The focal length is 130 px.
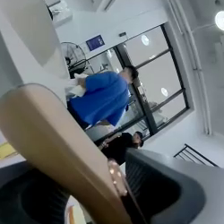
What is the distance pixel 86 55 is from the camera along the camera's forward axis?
325.5cm

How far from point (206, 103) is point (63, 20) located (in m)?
5.541

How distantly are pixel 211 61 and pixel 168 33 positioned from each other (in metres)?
1.752

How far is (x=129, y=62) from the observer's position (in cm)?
393.5

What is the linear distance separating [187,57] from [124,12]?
2.678 meters

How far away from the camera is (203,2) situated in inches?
108.52

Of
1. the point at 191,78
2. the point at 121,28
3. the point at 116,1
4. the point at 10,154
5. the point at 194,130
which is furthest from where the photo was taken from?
the point at 194,130

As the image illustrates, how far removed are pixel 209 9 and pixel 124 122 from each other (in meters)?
4.403

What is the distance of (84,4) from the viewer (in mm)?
2768

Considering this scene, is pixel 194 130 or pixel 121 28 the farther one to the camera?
pixel 194 130

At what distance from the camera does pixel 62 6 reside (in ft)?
7.941

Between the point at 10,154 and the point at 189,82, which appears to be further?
the point at 189,82

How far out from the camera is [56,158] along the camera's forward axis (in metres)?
0.071

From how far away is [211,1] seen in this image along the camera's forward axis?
2.566m

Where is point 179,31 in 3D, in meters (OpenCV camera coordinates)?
(2.291, -2.525, 3.741)

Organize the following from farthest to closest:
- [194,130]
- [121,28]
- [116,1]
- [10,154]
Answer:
[194,130], [121,28], [116,1], [10,154]

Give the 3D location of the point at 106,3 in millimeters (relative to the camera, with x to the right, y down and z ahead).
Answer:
(-89, -2548, 2557)

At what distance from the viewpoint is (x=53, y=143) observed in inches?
2.70

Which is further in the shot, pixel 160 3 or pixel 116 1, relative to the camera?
pixel 160 3

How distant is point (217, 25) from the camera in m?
2.695

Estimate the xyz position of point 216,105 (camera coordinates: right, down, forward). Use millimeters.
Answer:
(4077, -117, 4703)

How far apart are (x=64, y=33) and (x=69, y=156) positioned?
3.627 m

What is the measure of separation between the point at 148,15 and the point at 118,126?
367.4 cm
